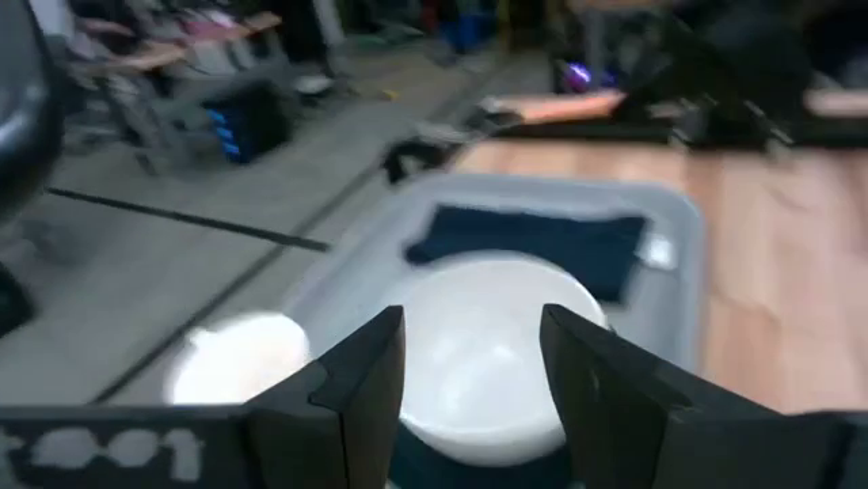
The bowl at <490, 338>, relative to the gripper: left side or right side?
Right.
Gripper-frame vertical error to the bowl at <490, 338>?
12.7 cm down.
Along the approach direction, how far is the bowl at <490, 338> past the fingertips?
About 20.2 cm.
